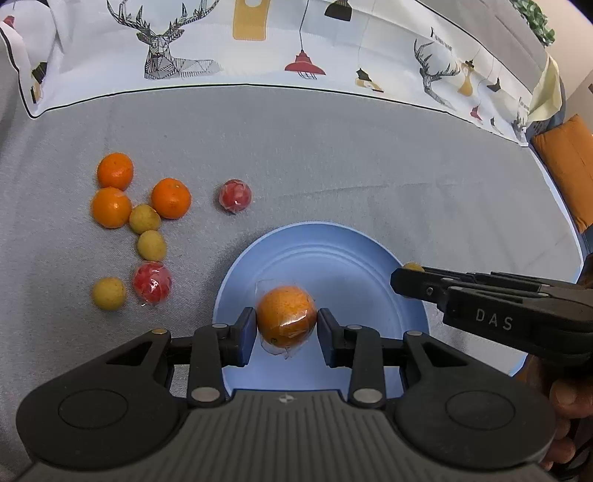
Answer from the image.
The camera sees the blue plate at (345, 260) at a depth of 27 centimeters.
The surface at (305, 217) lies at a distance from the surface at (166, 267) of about 15 centimeters.
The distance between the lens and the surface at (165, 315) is 20 centimeters.
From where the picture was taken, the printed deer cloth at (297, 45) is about 41 centimeters away.
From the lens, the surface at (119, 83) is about 30 centimeters away.
